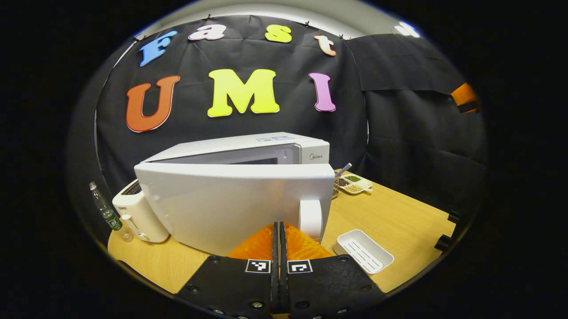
| the empty white tray near (364, 250) depth value | 21.1 cm |
| the white microwave near (284, 148) depth value | 27.6 cm |
| the spot at (250, 160) depth value | 25.5 cm |
| the white handle near (310, 219) depth value | 11.6 cm |
| the spot at (335, 150) depth value | 82.4 cm |
| the spot at (195, 226) depth value | 15.9 cm |
| measured depth of the spot at (261, 141) | 30.7 cm |
